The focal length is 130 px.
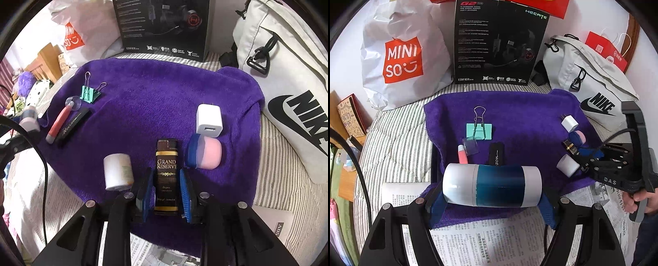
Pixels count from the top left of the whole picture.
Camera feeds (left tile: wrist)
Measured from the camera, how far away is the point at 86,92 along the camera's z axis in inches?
7.14

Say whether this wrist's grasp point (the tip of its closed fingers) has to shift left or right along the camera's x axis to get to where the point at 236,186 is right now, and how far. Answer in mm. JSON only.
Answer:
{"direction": "right", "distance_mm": 68}

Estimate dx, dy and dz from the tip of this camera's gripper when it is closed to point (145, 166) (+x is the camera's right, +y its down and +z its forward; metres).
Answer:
(-0.024, -0.007, 0.005)

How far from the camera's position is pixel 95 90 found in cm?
17.8

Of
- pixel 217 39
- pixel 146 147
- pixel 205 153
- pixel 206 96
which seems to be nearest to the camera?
pixel 205 153

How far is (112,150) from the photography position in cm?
14.5

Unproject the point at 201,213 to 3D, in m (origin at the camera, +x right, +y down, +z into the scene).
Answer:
(0.022, 0.047, 0.067)

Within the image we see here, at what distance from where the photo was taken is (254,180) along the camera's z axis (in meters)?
0.09

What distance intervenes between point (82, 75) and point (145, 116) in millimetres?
189

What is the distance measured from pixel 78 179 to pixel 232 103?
229mm

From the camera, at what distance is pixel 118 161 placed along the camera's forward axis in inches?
4.29

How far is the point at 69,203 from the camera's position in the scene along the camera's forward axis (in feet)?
0.39

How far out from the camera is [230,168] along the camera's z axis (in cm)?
12.5

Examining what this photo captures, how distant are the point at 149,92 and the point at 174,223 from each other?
0.18 meters

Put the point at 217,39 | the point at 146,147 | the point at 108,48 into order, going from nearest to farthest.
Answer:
the point at 146,147 → the point at 217,39 → the point at 108,48

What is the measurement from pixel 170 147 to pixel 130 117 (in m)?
0.07

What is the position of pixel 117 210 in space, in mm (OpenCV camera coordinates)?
(-29, 42, 62)

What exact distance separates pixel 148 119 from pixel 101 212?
124 mm

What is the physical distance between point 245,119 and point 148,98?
138 millimetres

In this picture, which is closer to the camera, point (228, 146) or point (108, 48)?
point (228, 146)

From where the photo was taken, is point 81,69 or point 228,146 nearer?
point 228,146

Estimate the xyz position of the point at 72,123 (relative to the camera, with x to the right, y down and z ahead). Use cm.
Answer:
(-14.7, -2.4, 15.7)

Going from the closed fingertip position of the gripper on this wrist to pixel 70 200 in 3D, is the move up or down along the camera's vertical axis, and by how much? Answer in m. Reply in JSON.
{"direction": "down", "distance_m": 0.047}

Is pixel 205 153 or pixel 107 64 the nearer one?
pixel 205 153

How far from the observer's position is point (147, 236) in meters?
0.10

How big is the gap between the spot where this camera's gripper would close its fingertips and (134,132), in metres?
0.07

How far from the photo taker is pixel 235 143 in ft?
0.45
